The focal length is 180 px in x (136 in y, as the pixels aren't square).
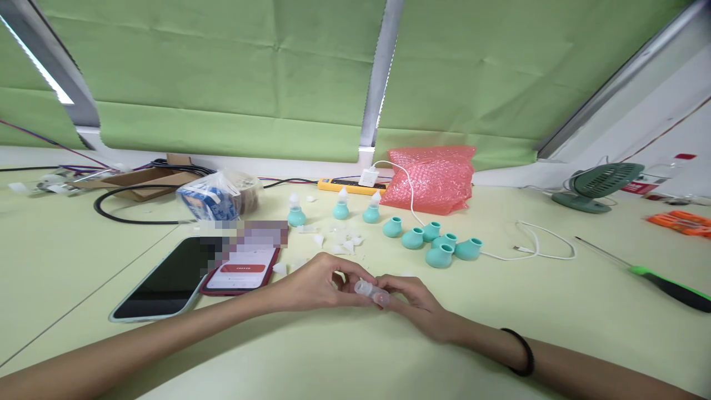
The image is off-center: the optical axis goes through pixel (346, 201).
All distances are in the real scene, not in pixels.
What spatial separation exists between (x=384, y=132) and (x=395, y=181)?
20.0cm

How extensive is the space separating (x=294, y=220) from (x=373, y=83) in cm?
52.1

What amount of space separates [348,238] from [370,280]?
0.136 m

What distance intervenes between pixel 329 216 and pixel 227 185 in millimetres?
215

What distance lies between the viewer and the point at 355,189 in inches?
19.41

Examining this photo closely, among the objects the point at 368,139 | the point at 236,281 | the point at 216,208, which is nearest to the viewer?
the point at 236,281

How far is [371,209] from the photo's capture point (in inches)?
14.99

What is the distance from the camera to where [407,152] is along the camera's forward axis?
51.1 cm

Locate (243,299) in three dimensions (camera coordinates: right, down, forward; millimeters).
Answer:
(-94, 119, 161)

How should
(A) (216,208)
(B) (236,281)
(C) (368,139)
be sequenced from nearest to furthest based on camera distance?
(B) (236,281) → (A) (216,208) → (C) (368,139)

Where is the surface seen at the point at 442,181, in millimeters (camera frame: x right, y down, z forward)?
(236, -64, 433)

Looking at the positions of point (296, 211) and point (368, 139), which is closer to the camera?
point (296, 211)

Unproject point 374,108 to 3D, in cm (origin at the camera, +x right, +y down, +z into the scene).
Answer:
(8.6, -36.4, 52.3)

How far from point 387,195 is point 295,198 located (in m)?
0.250

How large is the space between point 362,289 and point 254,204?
31.7 centimetres

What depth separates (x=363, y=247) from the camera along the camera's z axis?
1.091 ft

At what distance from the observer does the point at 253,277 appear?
25.2 centimetres

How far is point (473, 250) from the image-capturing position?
1.020 ft

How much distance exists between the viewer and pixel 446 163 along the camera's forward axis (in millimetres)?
439

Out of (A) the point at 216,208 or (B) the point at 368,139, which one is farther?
(B) the point at 368,139

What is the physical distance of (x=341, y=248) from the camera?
0.317 m

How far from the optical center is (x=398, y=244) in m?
0.349
